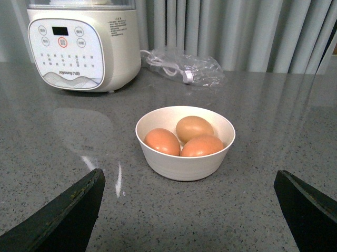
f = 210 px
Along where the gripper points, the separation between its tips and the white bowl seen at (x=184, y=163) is 3.5 in.
